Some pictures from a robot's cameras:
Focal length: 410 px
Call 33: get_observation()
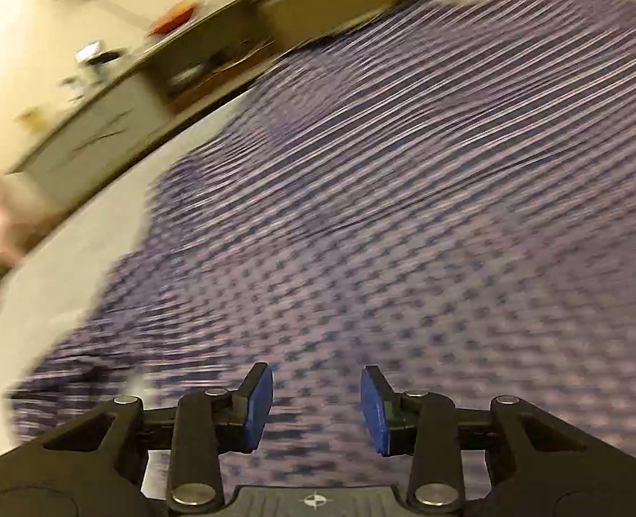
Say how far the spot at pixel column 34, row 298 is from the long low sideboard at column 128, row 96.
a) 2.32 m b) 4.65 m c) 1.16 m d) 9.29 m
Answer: c)
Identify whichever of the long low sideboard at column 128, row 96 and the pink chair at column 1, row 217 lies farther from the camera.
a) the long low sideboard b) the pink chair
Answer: b)
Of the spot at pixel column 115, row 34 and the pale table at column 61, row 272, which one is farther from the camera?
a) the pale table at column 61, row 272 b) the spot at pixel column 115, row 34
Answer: b)
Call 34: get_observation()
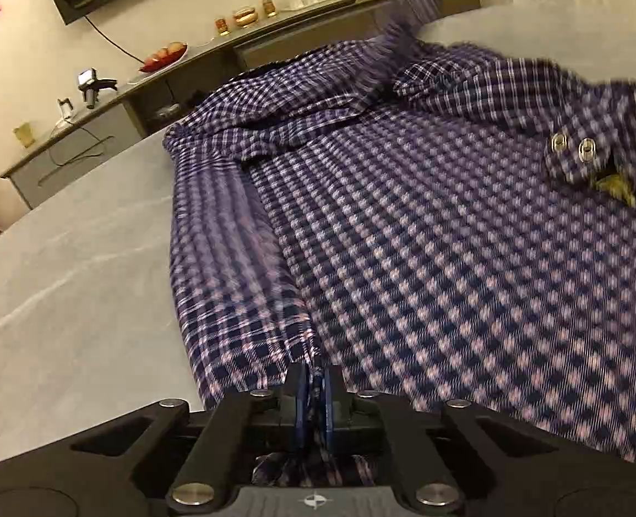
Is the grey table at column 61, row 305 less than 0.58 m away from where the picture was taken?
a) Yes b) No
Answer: a)
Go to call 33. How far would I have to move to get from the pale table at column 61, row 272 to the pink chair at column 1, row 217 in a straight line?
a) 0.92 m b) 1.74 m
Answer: b)
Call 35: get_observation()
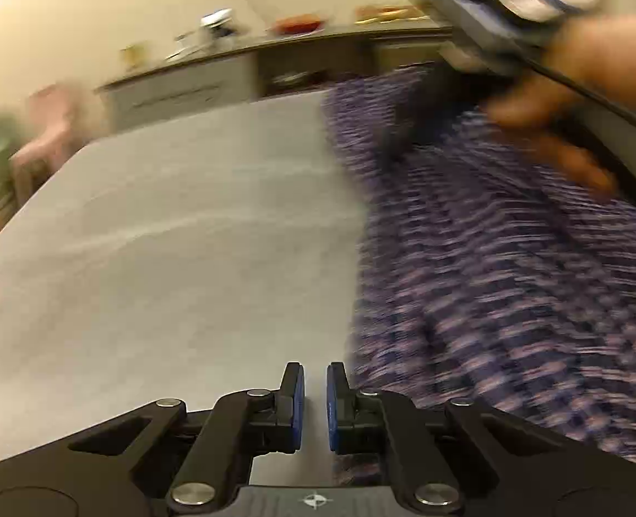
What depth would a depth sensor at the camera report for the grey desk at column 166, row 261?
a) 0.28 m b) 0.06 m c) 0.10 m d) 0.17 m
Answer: a)
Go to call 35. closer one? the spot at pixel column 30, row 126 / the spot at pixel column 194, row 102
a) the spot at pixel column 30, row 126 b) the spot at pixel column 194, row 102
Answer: b)
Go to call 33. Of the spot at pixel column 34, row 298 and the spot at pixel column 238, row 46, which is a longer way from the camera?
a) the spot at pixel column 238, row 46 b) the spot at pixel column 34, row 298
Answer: a)
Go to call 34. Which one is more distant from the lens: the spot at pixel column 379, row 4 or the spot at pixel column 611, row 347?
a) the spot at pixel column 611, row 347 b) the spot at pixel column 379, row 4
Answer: b)
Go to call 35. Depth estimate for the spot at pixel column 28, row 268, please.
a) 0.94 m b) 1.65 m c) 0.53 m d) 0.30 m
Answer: d)
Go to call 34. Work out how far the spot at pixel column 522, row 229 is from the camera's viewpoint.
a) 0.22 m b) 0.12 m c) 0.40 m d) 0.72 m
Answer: a)
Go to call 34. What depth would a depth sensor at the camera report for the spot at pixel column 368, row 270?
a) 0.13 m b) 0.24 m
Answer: b)
